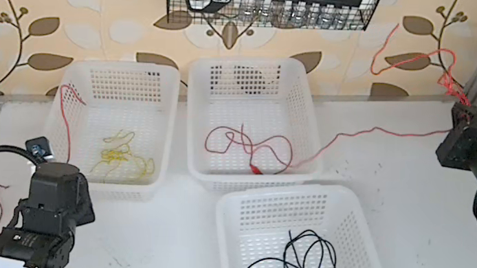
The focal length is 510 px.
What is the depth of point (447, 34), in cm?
111.1
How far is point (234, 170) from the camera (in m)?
1.091
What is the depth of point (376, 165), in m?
1.095
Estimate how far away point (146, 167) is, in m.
1.091
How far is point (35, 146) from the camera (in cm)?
71.9
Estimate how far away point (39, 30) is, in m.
1.107
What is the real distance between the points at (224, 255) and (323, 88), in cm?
55.8
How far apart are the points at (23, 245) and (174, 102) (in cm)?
55.4
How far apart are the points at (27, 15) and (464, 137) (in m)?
0.882
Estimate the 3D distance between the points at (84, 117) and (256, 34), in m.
0.435
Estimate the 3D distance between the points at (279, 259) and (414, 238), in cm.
27.4
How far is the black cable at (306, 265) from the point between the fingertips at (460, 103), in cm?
40.1
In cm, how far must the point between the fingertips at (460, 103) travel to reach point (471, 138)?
10.6
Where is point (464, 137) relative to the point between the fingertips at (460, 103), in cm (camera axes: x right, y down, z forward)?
-4.0, 4.9, -8.8
